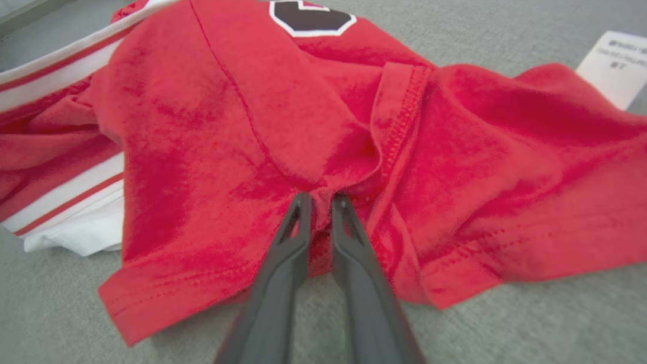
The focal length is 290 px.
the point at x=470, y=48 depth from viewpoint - 0.167 metres
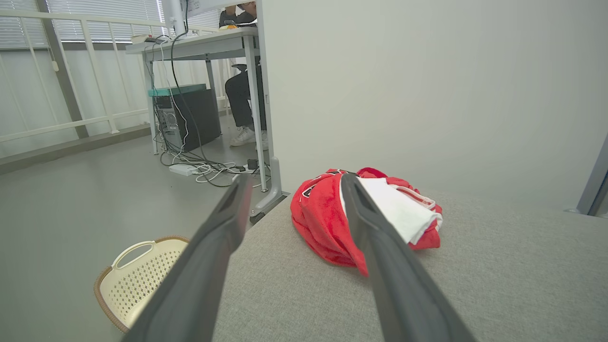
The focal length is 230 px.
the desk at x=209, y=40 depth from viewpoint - 1.109 metres
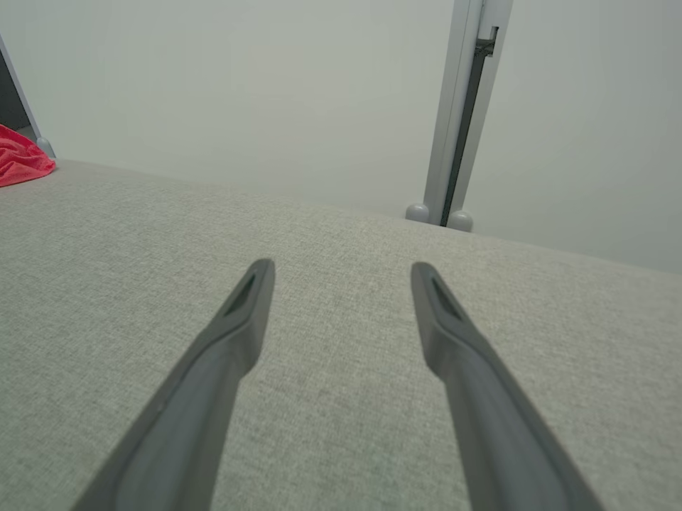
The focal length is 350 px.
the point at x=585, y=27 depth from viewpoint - 0.380 metres
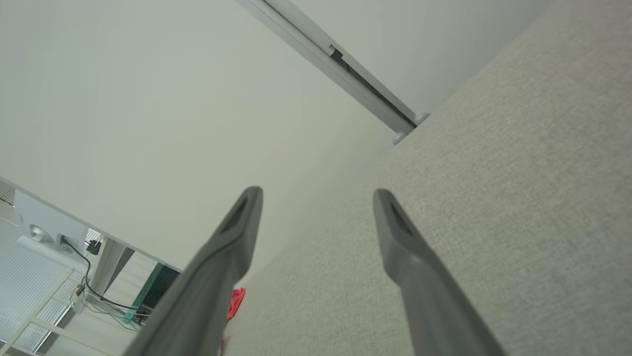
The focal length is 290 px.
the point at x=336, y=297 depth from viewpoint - 0.296 metres
